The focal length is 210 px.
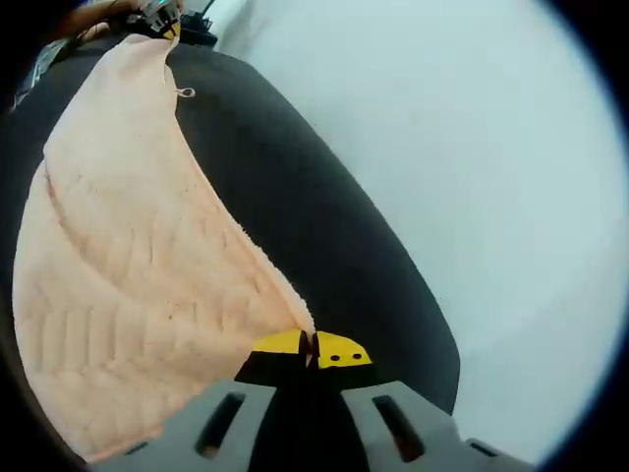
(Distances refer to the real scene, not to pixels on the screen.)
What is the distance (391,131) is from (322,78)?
25.8cm

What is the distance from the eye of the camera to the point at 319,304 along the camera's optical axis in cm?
17.7

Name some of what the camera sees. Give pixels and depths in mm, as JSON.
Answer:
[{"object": "dark tabletop", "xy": [324, 226], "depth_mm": 253}]

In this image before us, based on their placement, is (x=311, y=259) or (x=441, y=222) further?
(x=441, y=222)

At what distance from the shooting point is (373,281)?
25.4 centimetres

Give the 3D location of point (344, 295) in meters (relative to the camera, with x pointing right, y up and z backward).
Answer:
(0.032, -0.061, -0.204)

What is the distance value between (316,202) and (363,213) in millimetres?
116

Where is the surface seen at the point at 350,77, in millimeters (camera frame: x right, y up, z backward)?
(91, 393, -397)

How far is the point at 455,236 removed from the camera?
1.102 feet

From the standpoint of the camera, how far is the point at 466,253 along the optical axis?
32.5 cm

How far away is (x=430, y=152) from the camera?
0.34 metres

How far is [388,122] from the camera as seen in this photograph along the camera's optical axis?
375 mm

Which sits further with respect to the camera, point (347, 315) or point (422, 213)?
point (422, 213)

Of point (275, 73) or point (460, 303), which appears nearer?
point (460, 303)

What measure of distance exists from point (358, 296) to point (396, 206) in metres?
0.26

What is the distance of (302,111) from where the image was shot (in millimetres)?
503

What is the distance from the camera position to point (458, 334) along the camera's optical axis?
341 mm

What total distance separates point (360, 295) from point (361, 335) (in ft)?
0.16
